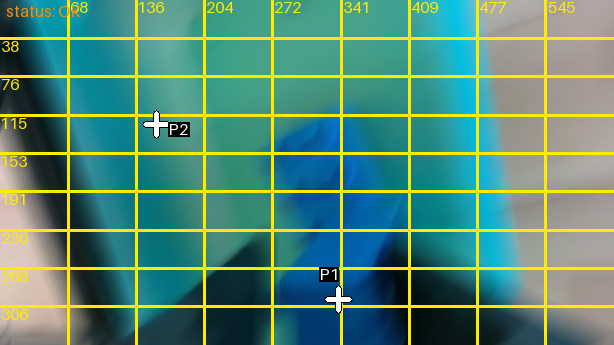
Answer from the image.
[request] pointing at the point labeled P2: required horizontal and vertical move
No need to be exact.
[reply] 7 cm to the left, 2 cm up
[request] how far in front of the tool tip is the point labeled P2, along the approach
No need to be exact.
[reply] 9 cm
